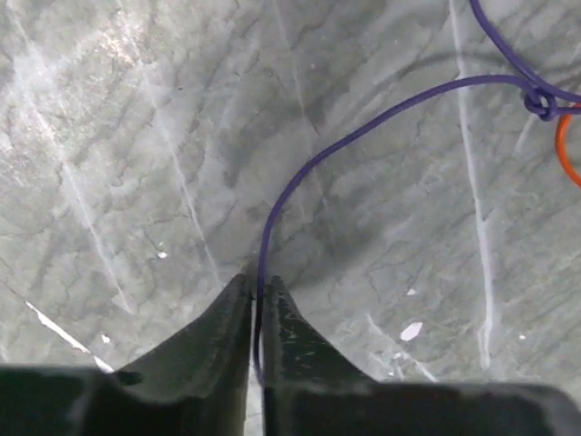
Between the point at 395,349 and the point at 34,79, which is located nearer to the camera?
the point at 34,79

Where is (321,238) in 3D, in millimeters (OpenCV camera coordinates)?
(9, 6, 146)

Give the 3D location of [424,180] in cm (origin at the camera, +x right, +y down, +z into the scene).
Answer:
(3.7, -1.0, 14.1)

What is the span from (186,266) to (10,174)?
53 millimetres

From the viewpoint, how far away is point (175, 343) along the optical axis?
0.300ft

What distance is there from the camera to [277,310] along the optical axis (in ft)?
0.359

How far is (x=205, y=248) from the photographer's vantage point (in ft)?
0.476

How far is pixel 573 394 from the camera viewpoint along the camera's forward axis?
18.3 cm

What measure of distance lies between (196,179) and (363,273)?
0.187 feet

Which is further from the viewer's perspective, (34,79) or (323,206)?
(323,206)

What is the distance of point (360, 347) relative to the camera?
16.6cm

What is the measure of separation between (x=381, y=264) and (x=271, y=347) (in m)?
0.068

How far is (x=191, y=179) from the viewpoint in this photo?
0.136 m

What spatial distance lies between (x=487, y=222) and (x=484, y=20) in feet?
0.183

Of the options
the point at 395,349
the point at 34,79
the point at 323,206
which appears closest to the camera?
the point at 34,79

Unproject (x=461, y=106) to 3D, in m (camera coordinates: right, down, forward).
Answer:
(0.044, -0.029, 0.132)

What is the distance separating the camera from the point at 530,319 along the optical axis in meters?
0.166

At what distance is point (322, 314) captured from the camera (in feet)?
0.520

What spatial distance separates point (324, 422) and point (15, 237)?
13.3 centimetres

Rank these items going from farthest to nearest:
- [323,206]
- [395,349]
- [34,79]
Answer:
[395,349] → [323,206] → [34,79]

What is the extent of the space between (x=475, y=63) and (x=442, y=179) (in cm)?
3.1

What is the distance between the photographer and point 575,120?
0.136m

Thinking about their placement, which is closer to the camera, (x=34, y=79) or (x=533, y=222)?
(x=34, y=79)
